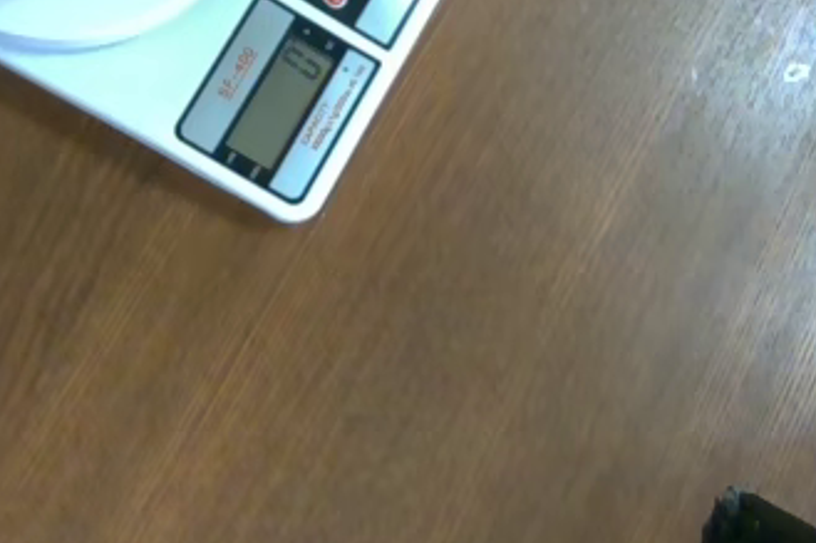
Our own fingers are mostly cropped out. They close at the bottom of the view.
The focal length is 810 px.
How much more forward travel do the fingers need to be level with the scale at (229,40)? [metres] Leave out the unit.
0.243
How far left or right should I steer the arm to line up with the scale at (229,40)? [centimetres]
4.2 left
